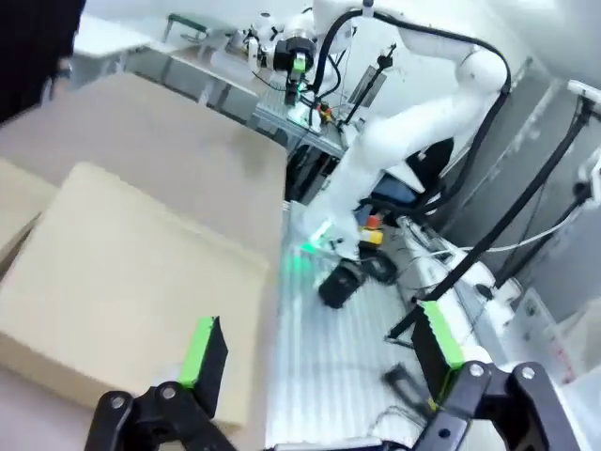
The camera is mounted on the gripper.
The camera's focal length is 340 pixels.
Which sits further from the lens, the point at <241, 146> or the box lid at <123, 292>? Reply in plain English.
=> Of the pair the box lid at <123, 292> and the point at <241, 146>, the one farther out is the point at <241, 146>.
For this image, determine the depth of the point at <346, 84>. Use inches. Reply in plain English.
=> The distance from the camera to the point at <346, 84> is 119.7 in.
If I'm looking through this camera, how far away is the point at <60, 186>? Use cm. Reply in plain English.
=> The distance from the camera to the point at <60, 186> is 42.6 cm.
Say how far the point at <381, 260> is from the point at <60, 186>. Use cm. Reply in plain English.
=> The segment joining the point at <381, 260> and the point at <60, 186> has a length of 91.4 cm.
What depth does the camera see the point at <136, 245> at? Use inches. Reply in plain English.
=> From where the picture was taken, the point at <136, 245> is about 12.0 in away.
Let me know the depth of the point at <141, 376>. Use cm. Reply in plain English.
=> The distance between the lens and the point at <141, 376> is 23.1 cm.
